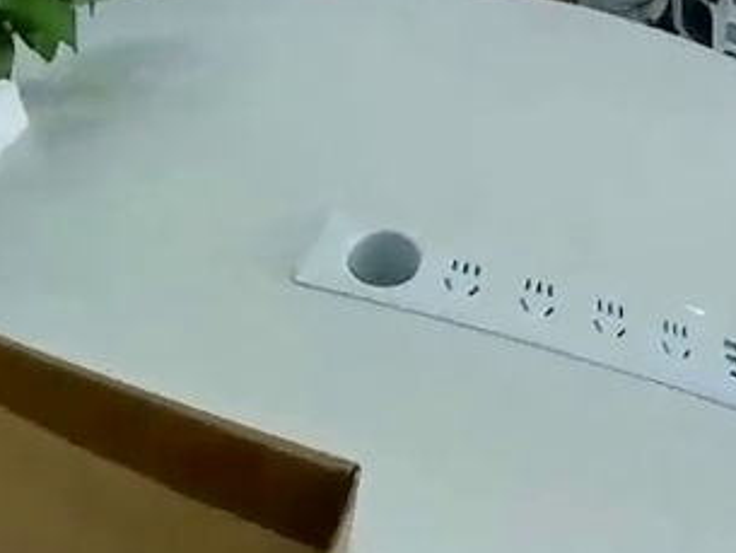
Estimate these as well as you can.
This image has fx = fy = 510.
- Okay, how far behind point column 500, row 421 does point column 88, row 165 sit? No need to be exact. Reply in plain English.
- Estimated 16 cm.
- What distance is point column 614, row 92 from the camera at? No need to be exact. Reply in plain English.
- About 43 cm from the camera.
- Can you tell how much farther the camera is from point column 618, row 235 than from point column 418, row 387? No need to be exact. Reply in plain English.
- That's about 7 cm.
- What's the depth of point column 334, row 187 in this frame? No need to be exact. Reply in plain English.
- Depth: 33 cm.
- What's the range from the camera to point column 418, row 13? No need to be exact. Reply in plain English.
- It's 57 cm away.
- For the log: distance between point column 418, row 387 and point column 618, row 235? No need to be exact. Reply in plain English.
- They're about 17 cm apart.
